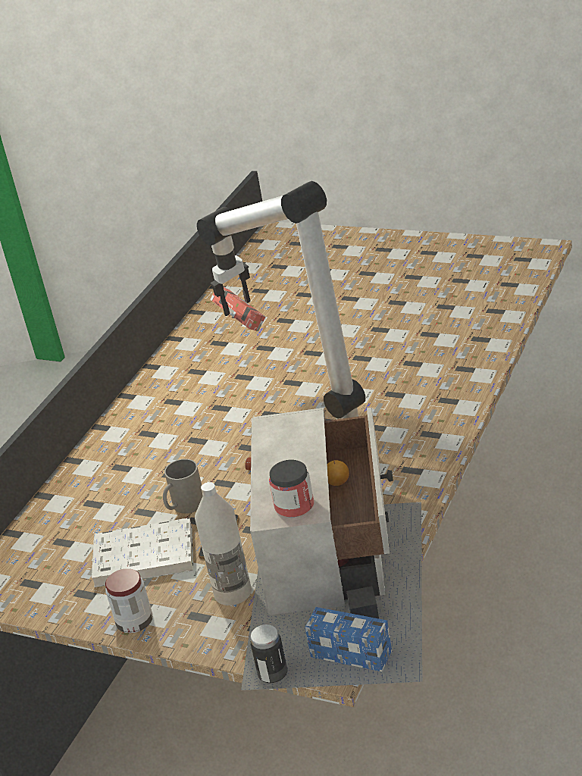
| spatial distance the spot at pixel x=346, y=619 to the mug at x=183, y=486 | 0.65 m |
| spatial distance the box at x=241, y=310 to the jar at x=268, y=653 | 1.01 m |
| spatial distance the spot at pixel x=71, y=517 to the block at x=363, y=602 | 0.87 m |
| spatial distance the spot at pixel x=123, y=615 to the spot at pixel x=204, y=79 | 2.58 m |
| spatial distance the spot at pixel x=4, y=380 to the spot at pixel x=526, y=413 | 2.12 m |
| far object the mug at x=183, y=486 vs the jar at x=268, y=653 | the mug |
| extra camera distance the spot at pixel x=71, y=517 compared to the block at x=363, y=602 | 0.49 m |
